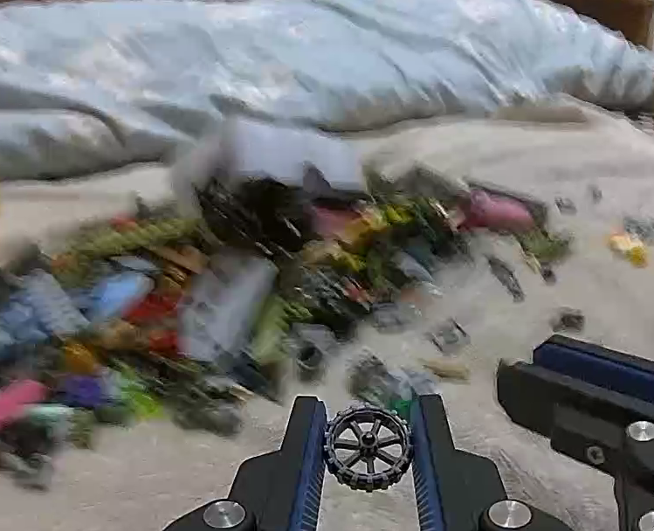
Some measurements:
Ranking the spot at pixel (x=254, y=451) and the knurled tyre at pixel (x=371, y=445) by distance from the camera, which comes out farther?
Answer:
the spot at pixel (x=254, y=451)
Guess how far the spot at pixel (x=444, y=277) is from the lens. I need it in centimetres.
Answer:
around 30.7 cm
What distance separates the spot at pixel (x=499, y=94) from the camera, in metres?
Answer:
around 0.687 m
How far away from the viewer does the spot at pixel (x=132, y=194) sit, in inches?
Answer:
around 18.6 in
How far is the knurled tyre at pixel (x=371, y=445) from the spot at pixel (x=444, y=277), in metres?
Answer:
around 0.207 m
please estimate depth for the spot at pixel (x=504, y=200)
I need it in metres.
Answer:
around 0.390 m
